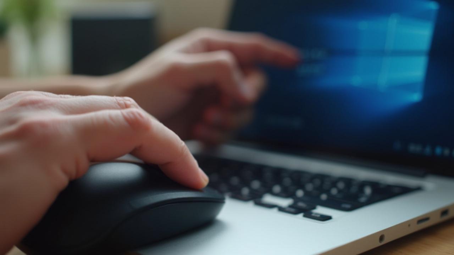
In this image, the spot at pixel 413,73 is behind the spot at pixel 32,155 by roughly 146 mm.
In this image, the spot at pixel 433,63 is behind the spot at pixel 15,159 by roughly 137 mm.
The 3D distance between the spot at pixel 413,73 and the black wireless mouse at 121,211 comes to 238 mm.
The distance from the camera to the black wireless mouse at 121,211 is 308 mm.
The spot at pixel 15,159 and the spot at pixel 433,63 sit about 275 mm from each other.
